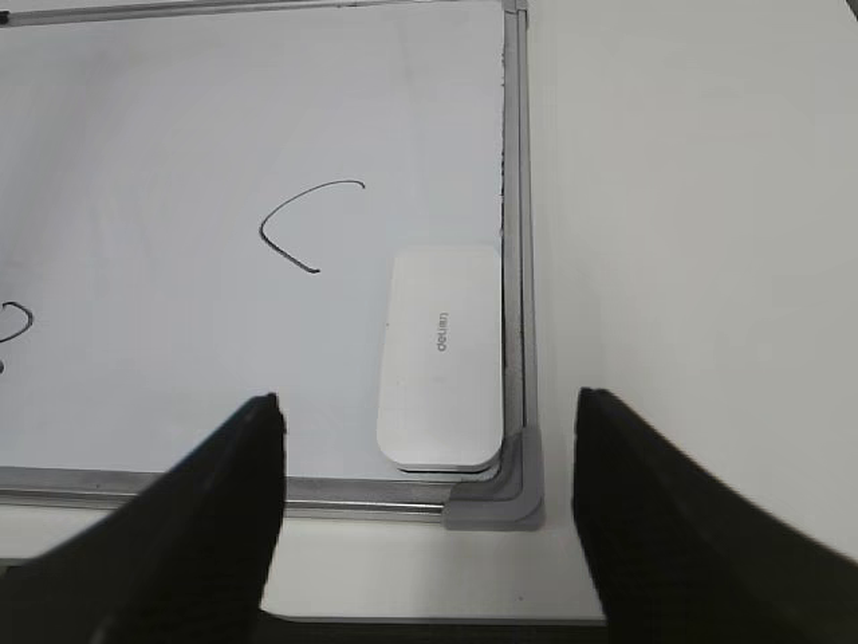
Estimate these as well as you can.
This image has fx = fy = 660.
- can u tell if the white eraser is left or right of gripper
Use a full sentence.
- Relative to my fingers, the white eraser is on my right.
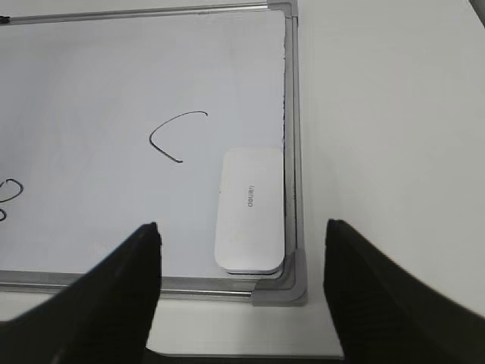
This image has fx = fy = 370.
- can u tell if the white eraser is left or right of gripper
Use a full sentence.
- Relative to my fingers, the white eraser is on my right.
